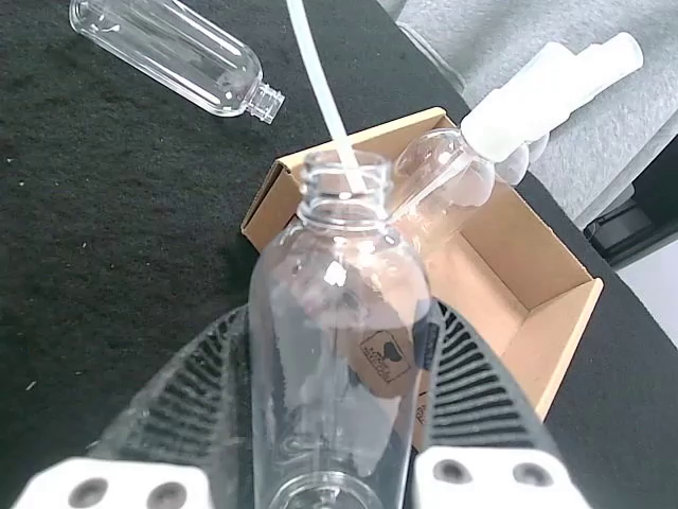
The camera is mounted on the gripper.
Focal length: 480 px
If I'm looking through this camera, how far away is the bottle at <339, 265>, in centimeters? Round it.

12

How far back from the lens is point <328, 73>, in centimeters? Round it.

34

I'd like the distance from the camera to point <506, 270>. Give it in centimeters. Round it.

31

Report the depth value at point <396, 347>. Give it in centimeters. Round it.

12

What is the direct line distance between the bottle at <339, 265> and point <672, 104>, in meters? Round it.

0.51

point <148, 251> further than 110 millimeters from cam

Yep.

